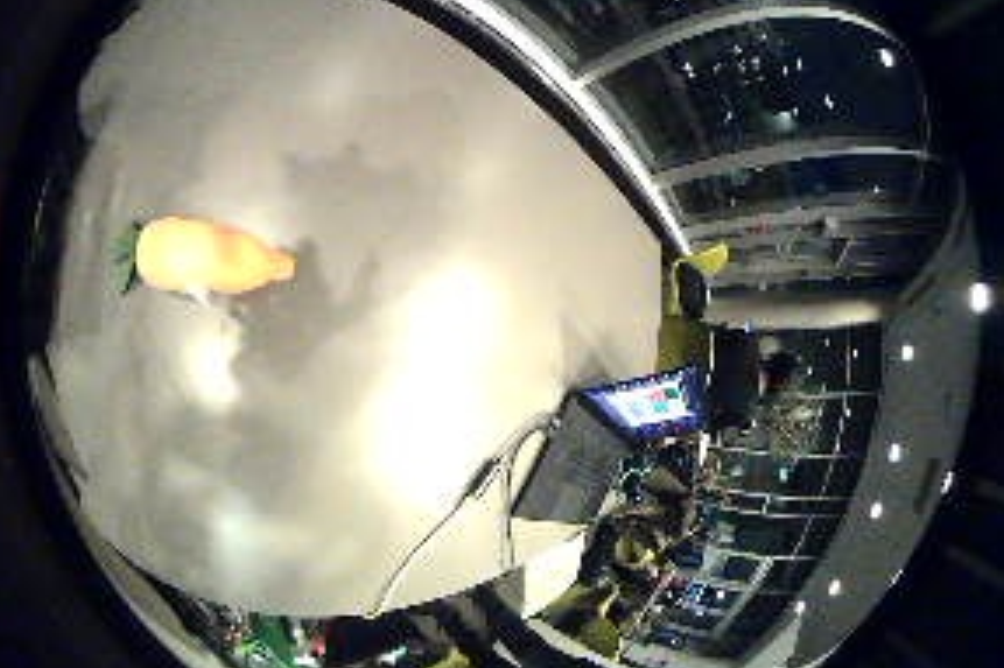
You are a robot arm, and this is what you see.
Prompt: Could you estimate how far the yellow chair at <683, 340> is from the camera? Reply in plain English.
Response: The picture puts the yellow chair at <683, 340> at a depth of 93.3 cm.

